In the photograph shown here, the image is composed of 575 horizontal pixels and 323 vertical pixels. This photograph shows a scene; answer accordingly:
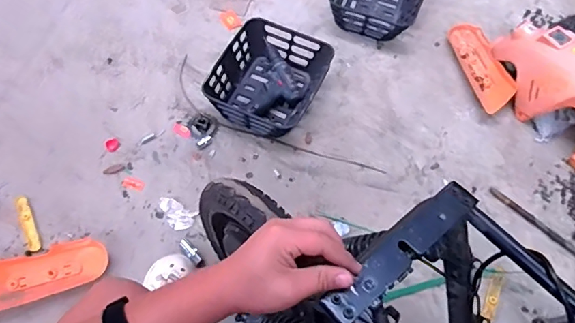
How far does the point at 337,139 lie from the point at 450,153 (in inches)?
12.69

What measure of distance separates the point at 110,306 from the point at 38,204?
807mm

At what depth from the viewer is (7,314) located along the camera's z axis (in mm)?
980

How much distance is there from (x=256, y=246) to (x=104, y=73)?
1112mm

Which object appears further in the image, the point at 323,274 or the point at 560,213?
the point at 560,213

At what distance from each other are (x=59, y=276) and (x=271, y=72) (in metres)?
0.789

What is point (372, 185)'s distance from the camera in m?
1.289

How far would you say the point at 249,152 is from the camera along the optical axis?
127.9 centimetres

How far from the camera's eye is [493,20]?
169.4 centimetres

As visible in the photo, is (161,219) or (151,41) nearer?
(161,219)

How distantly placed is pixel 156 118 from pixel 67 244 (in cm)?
42.4

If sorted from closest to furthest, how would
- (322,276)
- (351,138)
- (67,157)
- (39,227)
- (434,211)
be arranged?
(322,276)
(434,211)
(39,227)
(67,157)
(351,138)

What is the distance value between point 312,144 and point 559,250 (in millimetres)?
692

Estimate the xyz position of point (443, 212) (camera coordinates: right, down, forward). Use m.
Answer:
(0.161, 0.053, 0.502)

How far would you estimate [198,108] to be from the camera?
135.5 centimetres

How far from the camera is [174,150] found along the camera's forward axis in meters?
1.259

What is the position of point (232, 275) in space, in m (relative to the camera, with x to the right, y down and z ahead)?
(-0.052, 0.105, 0.430)

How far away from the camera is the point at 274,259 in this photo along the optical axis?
0.426 meters

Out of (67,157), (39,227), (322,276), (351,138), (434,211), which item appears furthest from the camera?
(351,138)

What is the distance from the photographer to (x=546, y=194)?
134.9cm

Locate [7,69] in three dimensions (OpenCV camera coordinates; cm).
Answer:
(-81.2, -26.7, 131.2)

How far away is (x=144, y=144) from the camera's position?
4.100 ft

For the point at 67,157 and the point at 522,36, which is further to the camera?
the point at 522,36
